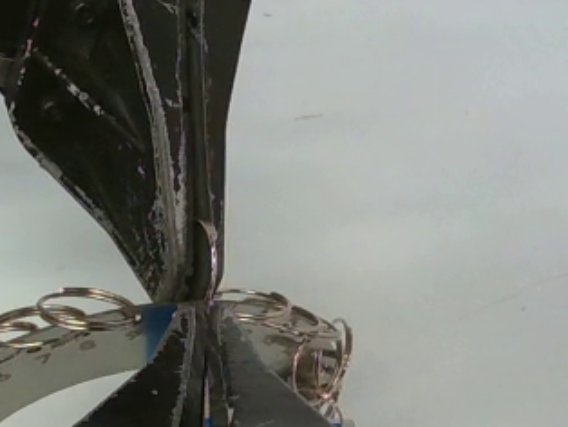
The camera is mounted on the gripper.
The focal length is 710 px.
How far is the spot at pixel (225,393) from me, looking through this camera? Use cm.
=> 9.5
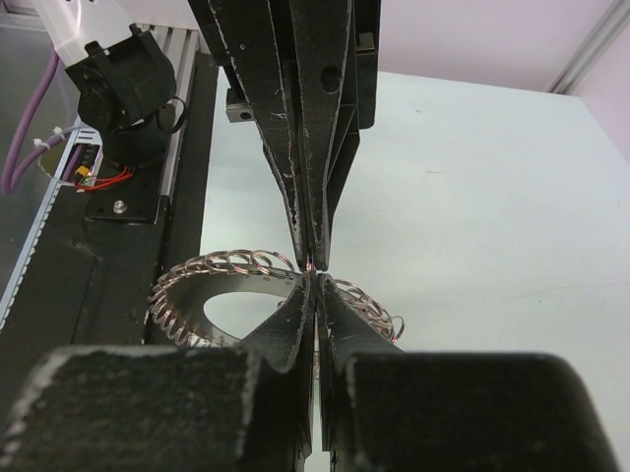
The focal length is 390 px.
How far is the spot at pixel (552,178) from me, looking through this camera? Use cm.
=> 59.4
